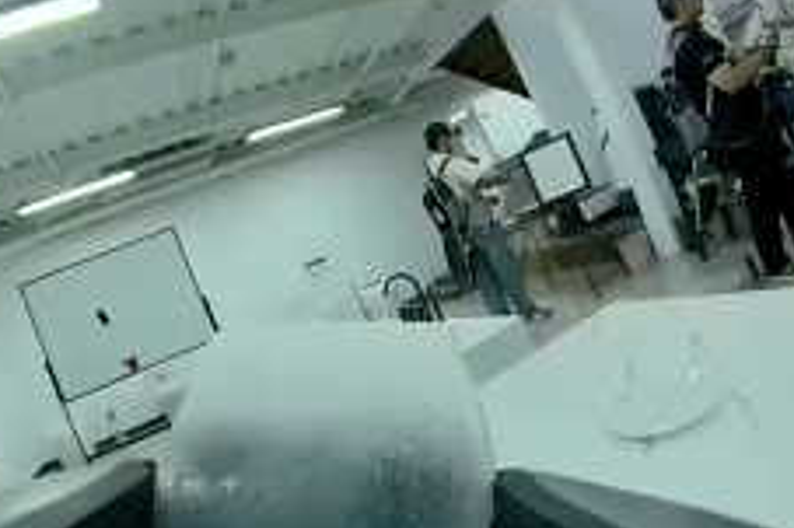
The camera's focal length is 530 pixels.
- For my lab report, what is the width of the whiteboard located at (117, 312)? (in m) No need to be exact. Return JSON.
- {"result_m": 1.2}
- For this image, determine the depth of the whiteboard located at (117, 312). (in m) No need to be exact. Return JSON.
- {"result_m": 3.7}
